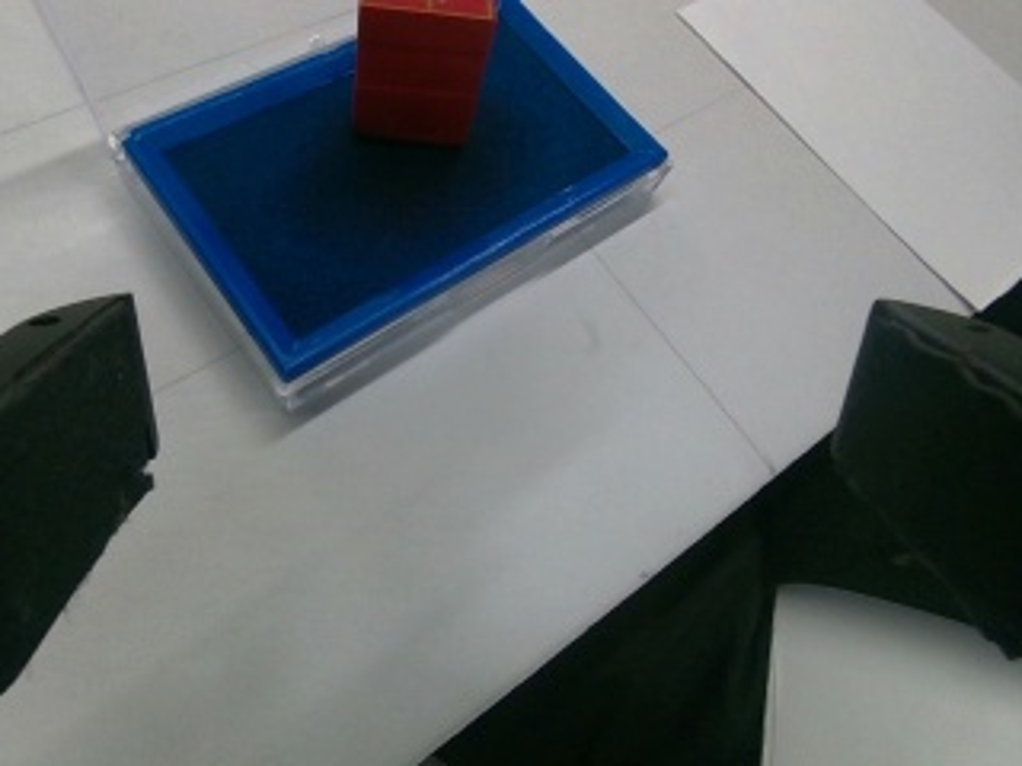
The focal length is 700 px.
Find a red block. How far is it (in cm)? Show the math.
Location: (426, 62)
Edge pixels: (356, 73), (483, 73)
Span in the image = 483 - 356 = 127 px
Physical span ≈ 3.2 cm
Depth = focal length · physical span / span in the image = 700 · 3.2 / 127 = 17.6 cm
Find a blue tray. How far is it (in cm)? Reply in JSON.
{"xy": [388, 205], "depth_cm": 18.7}
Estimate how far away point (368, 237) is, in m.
0.183
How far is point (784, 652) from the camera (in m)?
0.181
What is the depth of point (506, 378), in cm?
18.8
